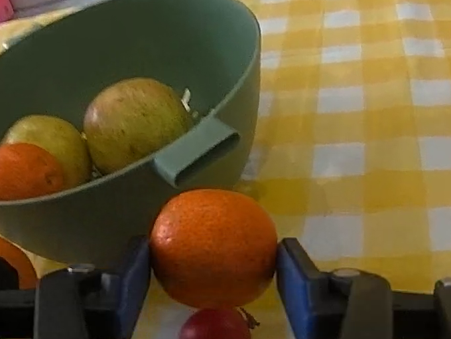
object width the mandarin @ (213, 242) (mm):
36
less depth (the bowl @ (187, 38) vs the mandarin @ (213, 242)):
mandarin
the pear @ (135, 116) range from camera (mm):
258
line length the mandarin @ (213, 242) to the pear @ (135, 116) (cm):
14
